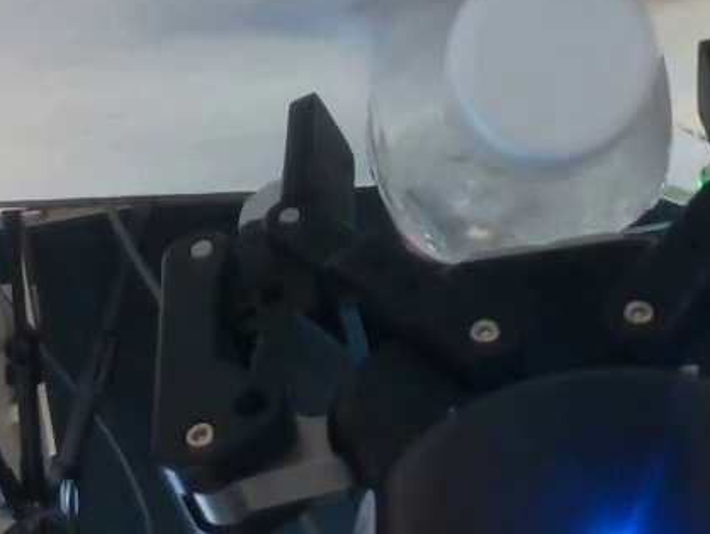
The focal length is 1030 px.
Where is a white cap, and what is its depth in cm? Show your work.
Position in the image: (552, 55)
Opposite edges: (458, 17), (638, 108)
Size in the image = sqrt((638 - 458)^2 + (108 - 17)^2) = 202 px
Physical size: about 3.3 cm
Depth = focal length * physical size / size in the image = 1030 * 3.3 / 202 = 16.8 cm
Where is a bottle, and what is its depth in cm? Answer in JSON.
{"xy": [522, 104], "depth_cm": 17.0}
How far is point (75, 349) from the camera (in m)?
1.85
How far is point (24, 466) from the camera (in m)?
1.06
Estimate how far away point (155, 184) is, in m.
0.64
